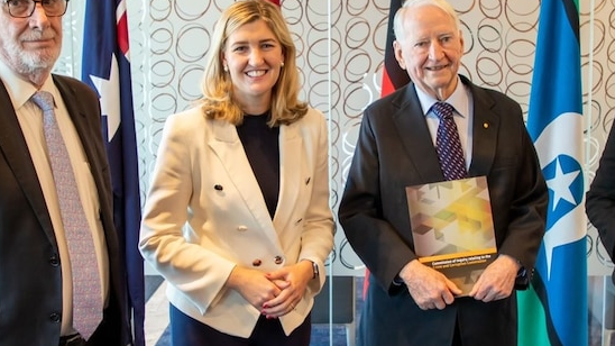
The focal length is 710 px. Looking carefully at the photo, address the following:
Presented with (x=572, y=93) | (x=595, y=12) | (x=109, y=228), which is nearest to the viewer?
(x=109, y=228)

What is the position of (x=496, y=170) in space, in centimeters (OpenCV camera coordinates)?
(53, -1, 199)

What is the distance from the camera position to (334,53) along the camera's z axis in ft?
10.3

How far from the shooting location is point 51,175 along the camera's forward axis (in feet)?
5.55

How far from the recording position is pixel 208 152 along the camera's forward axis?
1.96 m

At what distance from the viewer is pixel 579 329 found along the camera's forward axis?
2.57 m

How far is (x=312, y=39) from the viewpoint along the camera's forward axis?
314 cm

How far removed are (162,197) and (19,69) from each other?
0.48 meters

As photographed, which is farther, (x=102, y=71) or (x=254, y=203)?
(x=102, y=71)

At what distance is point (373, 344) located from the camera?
6.79 ft

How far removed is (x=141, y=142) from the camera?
318cm

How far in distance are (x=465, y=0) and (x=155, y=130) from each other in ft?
4.84

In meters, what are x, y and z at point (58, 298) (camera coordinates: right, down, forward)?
(-0.56, 0.28, 1.62)

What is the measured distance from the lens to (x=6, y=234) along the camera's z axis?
1.56 m

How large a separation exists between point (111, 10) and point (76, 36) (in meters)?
0.58

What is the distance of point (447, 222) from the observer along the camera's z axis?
1.96 meters

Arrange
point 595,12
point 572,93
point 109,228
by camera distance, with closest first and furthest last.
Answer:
point 109,228 → point 572,93 → point 595,12

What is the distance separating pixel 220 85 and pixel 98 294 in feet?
2.17

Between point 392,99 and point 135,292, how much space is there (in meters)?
1.32

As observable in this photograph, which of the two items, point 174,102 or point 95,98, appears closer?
point 95,98

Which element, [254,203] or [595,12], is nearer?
[254,203]

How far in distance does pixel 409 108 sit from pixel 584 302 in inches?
43.8

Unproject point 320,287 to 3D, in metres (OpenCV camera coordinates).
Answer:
(0.04, 0.33, 2.08)
